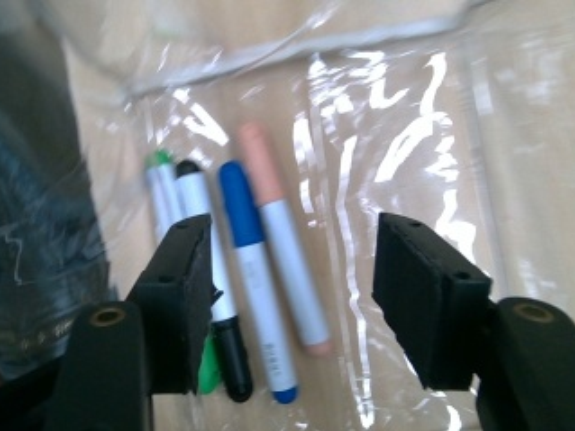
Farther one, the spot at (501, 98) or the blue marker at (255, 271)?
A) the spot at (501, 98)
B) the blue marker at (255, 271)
A) the spot at (501, 98)
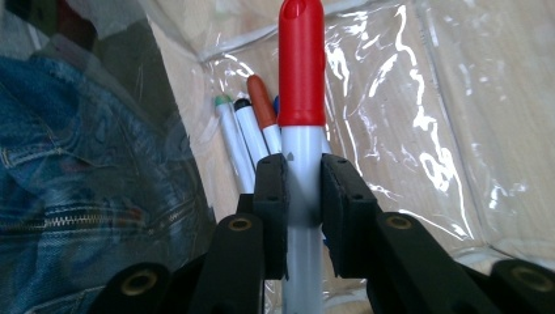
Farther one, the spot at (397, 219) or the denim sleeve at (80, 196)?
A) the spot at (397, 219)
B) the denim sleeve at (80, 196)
B) the denim sleeve at (80, 196)
